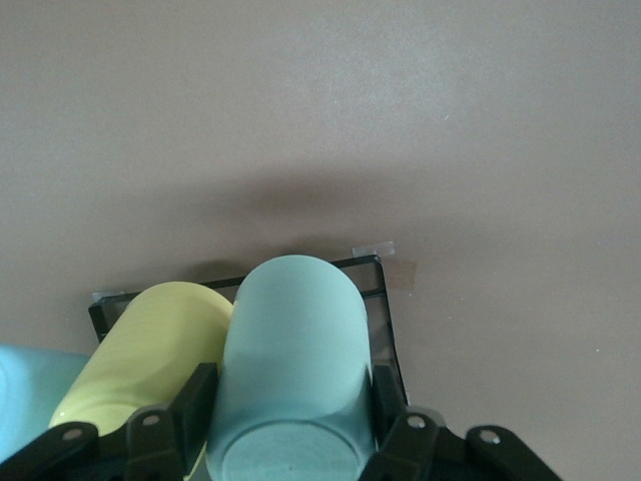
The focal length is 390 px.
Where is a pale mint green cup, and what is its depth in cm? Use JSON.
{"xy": [290, 350], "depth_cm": 13.7}
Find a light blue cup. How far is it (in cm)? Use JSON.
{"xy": [19, 386], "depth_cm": 15.8}
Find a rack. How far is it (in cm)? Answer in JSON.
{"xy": [385, 300], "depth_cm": 29.6}
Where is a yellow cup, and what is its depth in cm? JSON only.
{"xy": [151, 342], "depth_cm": 16.4}
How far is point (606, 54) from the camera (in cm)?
24.8
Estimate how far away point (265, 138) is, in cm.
26.9
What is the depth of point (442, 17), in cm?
24.5
